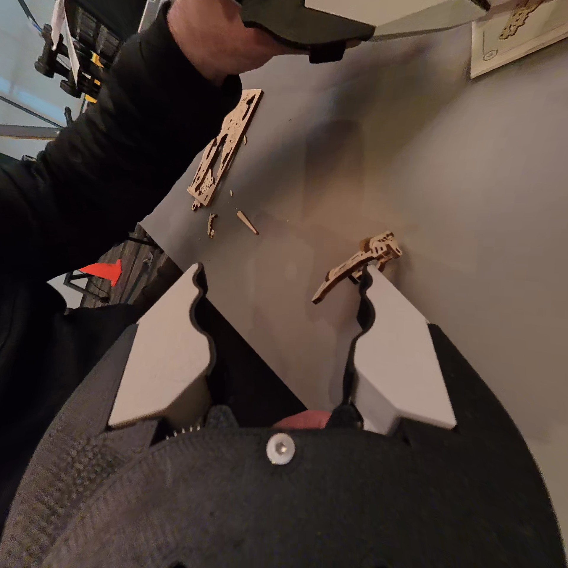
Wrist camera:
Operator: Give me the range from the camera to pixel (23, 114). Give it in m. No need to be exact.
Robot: 3.33m
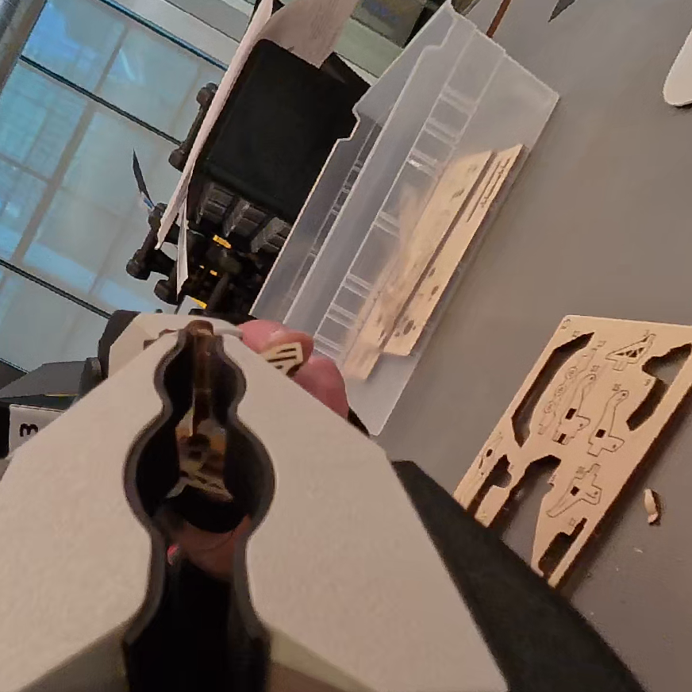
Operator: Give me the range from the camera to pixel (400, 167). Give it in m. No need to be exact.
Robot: 0.46m
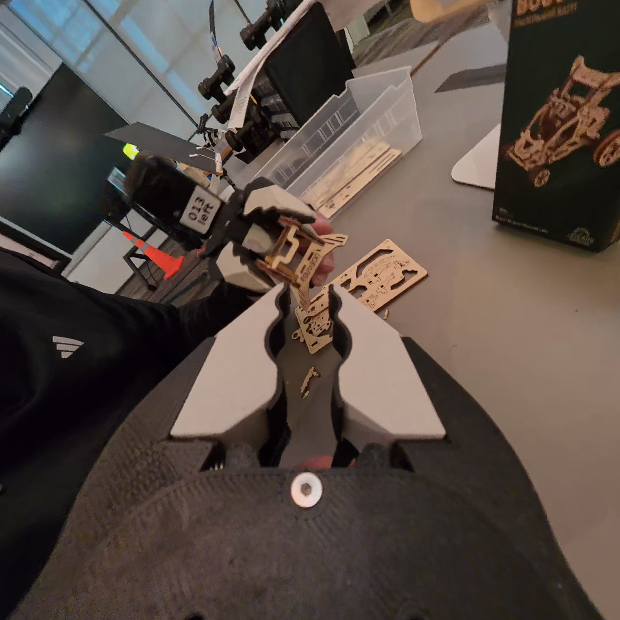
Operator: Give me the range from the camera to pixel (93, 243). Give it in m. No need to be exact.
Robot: 3.96m
